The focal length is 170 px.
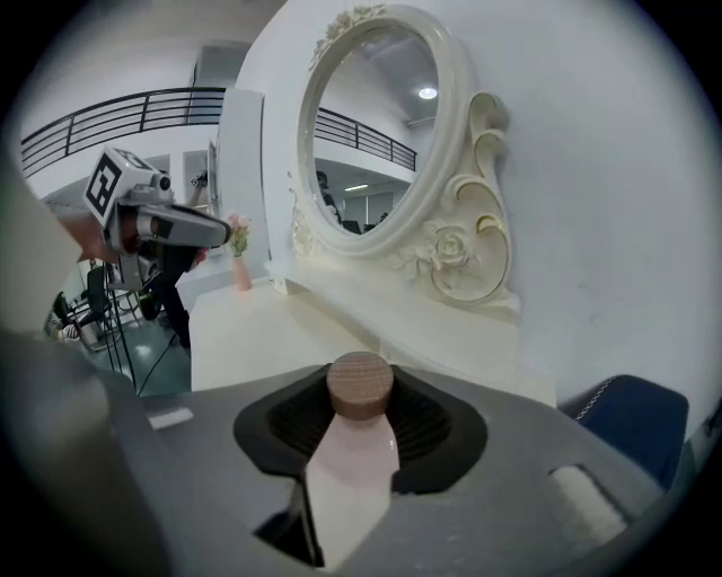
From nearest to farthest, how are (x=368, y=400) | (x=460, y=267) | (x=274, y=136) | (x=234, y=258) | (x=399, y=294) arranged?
1. (x=368, y=400)
2. (x=460, y=267)
3. (x=399, y=294)
4. (x=234, y=258)
5. (x=274, y=136)

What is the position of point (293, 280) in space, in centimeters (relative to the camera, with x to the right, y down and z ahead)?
(-17.9, -1.5, 43.8)

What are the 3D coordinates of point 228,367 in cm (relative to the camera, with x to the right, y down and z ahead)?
(-23.6, 14.7, 24.2)

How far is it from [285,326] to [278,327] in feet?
0.062

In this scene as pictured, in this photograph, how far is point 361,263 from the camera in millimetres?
398

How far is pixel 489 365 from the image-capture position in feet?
0.495

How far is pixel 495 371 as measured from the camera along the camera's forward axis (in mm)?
143

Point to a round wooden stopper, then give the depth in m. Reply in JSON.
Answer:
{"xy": [359, 387], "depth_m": 0.078}

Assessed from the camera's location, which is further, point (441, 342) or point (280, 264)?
point (280, 264)

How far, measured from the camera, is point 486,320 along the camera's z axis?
229 millimetres

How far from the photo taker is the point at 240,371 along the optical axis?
0.783 feet

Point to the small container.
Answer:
[352,456]

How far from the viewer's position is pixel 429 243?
0.881ft

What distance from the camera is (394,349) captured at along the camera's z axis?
20.2 cm

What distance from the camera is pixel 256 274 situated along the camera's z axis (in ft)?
3.380

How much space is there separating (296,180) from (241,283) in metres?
0.422

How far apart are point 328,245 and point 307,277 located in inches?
4.30

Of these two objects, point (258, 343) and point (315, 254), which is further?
point (315, 254)

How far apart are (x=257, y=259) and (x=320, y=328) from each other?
0.907 m
